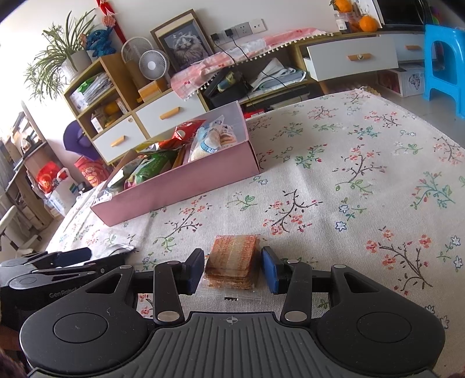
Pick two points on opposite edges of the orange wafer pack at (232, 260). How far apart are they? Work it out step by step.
Real size ≈ 3.5 cm
Opposite edges: (230, 287), (235, 235)
Size in the image = √((235 − 230)² + (287 − 235)²) = 52 px
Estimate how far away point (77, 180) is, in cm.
153.8
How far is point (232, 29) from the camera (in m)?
0.957
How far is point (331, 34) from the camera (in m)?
0.729
